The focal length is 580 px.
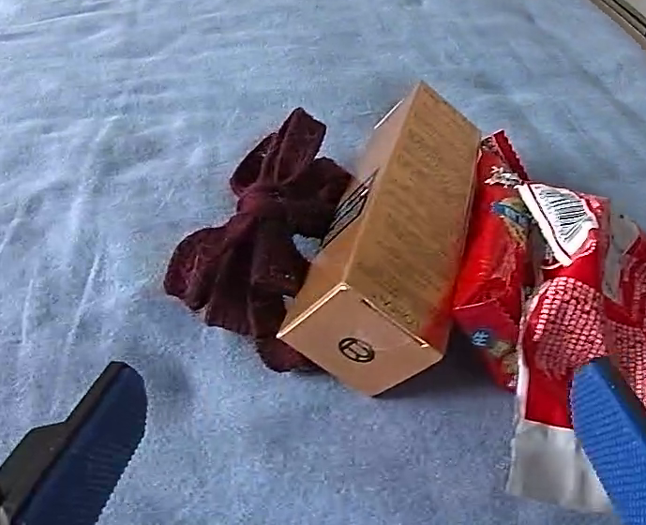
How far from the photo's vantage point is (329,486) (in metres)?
0.157

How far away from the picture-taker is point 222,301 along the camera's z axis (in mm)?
180

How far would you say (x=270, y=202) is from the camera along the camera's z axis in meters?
0.198

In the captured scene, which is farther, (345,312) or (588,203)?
(588,203)

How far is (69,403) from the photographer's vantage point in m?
0.169

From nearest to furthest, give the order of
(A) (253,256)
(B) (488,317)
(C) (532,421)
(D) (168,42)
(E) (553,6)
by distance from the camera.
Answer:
(C) (532,421) < (B) (488,317) < (A) (253,256) < (D) (168,42) < (E) (553,6)

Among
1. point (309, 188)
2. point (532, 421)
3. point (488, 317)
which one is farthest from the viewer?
point (309, 188)

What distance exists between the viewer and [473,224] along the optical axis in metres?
0.193

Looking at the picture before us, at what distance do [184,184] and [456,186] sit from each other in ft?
0.379

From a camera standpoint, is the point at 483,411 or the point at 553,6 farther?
the point at 553,6

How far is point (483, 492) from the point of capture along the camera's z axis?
6.17 inches

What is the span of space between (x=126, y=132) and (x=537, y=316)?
0.210 m

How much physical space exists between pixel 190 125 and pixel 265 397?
0.155 m

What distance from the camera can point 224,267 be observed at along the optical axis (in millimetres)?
181

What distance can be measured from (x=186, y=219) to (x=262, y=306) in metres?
0.068

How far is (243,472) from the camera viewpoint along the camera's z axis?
15.8 centimetres

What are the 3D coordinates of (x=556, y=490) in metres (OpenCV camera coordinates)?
(0.056, 0.057, 0.126)

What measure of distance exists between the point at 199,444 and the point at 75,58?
0.873 ft

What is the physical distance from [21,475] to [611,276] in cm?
17.3

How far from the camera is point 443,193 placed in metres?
0.195

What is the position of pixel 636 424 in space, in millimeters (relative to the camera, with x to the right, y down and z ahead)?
(52, 29, 85)

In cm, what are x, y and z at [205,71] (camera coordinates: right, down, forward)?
(-6.8, -10.8, 31.4)

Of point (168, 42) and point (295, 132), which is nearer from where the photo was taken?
point (295, 132)
